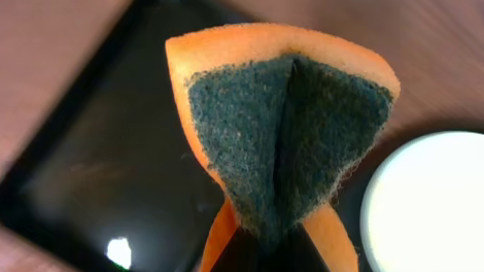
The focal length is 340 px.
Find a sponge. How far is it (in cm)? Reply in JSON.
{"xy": [287, 93], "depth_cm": 7.6}
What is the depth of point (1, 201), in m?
0.32
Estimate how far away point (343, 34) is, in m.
0.38
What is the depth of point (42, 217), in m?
0.32
